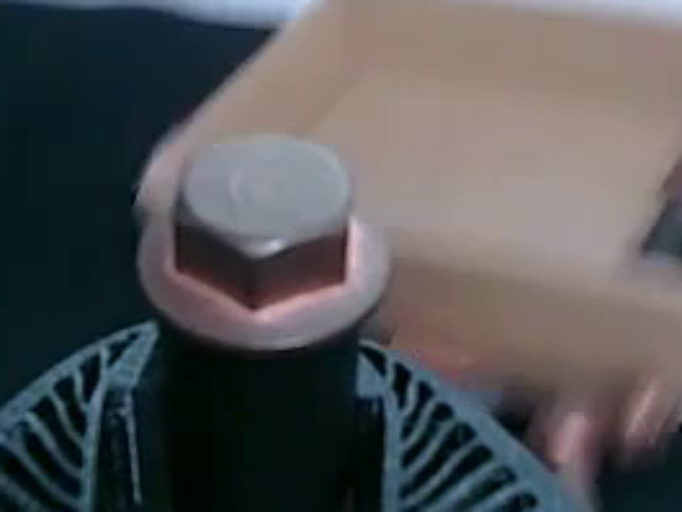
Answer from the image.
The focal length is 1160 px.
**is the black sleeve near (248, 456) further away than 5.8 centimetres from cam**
Yes

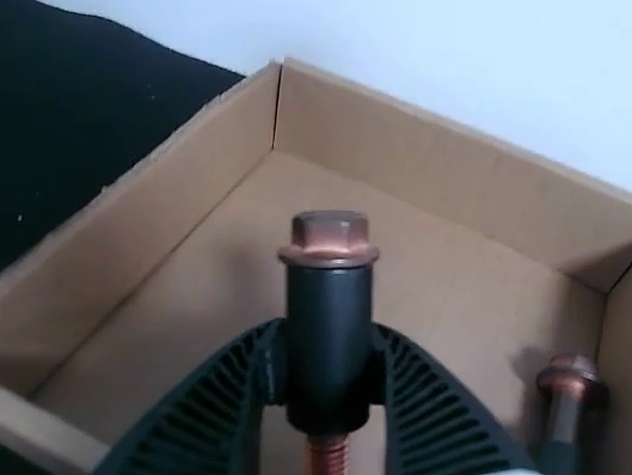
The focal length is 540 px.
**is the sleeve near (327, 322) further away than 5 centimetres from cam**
Yes

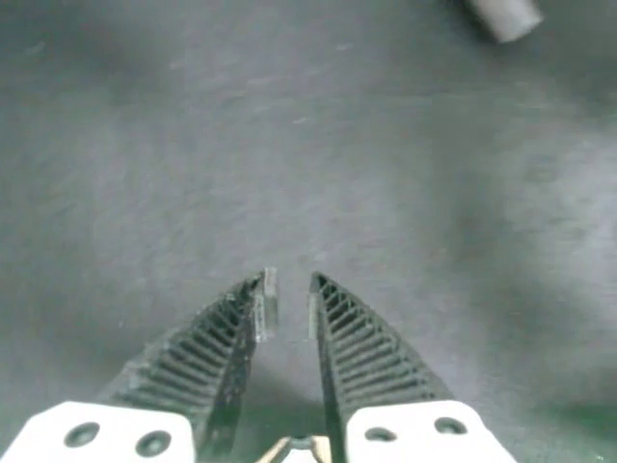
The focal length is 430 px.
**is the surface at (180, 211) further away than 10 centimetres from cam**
Yes

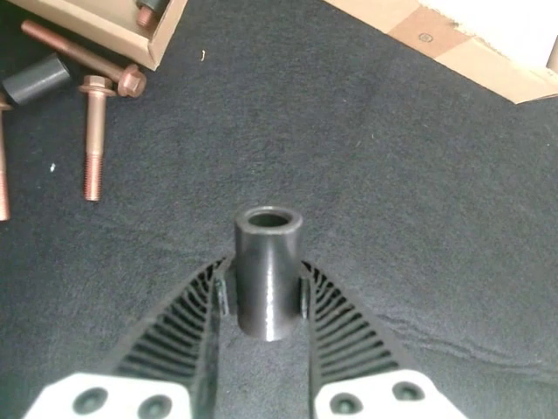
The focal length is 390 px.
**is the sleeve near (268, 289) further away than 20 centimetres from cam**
No

